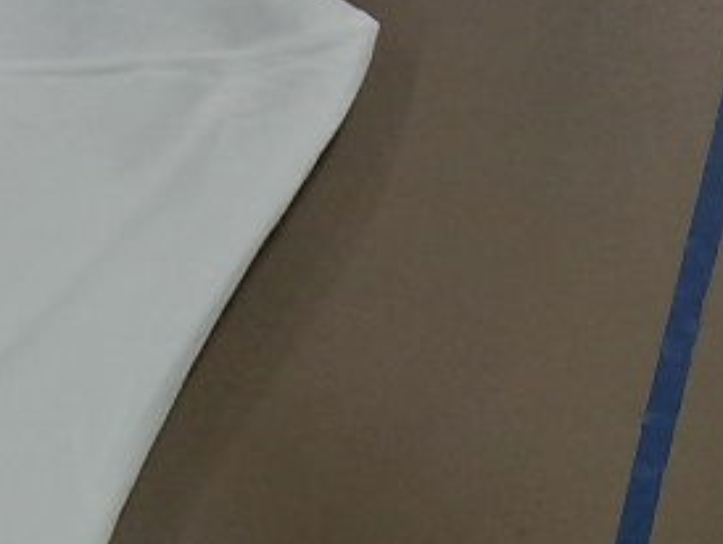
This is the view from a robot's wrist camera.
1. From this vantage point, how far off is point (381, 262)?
0.377 m
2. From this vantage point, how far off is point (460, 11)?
0.381 m
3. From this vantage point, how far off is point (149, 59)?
0.383 m
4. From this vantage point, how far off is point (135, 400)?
0.370 m
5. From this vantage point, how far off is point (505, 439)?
0.370 m
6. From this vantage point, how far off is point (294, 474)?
0.373 m
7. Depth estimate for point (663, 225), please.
0.372 m
